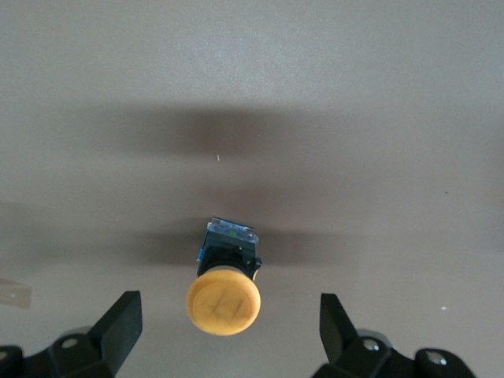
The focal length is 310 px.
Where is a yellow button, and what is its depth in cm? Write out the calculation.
Location: (223, 301)
Endpoints: (186, 302), (260, 302)
Span in pixels = 260 - 186 = 74 px
Physical span: about 3.8 cm
Depth = focal length * physical span / span in pixels = 310 * 3.8 / 74 = 15.9 cm
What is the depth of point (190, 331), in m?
0.254
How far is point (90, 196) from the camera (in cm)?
21.6
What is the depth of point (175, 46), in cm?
19.0
